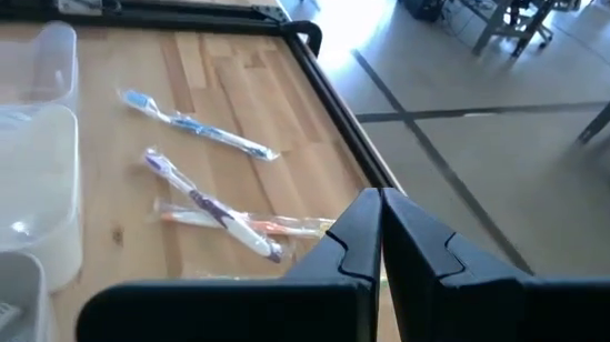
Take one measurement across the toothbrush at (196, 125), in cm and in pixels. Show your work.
Actual span ≈ 19.7 cm
Opposite edges: (121, 93), (272, 159)
Span in pixels = √((272 − 121)² + (159 − 93)²) = 165 px
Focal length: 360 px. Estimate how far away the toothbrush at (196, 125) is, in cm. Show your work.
Distance = focal length × actual span / span in pixels = 360 × 19.7 / 165 = 43.0 cm
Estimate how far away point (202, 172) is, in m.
0.400
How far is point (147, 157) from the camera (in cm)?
38.0
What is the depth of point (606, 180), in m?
2.327
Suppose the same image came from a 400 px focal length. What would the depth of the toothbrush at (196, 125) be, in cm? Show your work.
Distance = focal length × actual span / span in pixels = 400 × 19.7 / 165 = 47.8 cm
